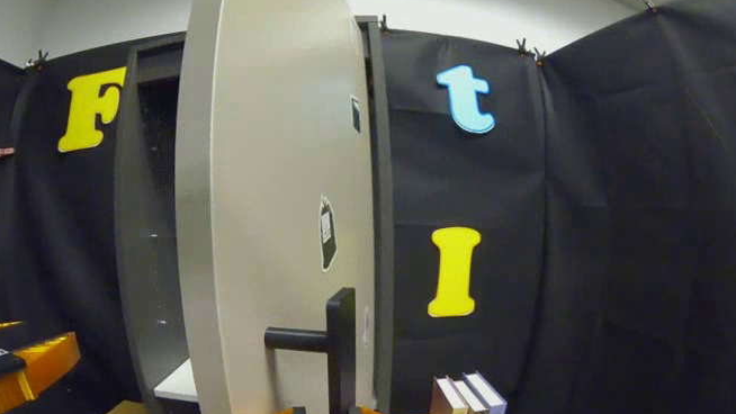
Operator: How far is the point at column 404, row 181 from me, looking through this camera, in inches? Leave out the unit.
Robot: 43.8
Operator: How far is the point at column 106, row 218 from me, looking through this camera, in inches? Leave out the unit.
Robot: 30.0
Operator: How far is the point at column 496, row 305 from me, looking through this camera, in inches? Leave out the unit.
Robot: 44.6
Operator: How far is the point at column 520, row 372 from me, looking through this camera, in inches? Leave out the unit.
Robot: 44.2
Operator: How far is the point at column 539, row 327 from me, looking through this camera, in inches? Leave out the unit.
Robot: 43.5
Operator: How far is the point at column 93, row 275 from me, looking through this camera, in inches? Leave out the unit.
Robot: 28.9
